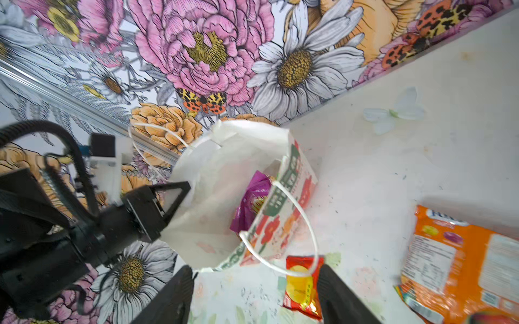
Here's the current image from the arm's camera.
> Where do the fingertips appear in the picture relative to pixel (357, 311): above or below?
above
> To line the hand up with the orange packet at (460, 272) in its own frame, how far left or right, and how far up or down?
right by 25.9 cm, down by 11.8 cm
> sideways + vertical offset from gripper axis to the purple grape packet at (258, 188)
right by 1.3 cm, down by 11.2 cm
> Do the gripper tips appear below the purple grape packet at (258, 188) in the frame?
yes
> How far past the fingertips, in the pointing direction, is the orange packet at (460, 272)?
8.5 cm
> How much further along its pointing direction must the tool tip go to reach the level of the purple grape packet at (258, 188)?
26.2 cm
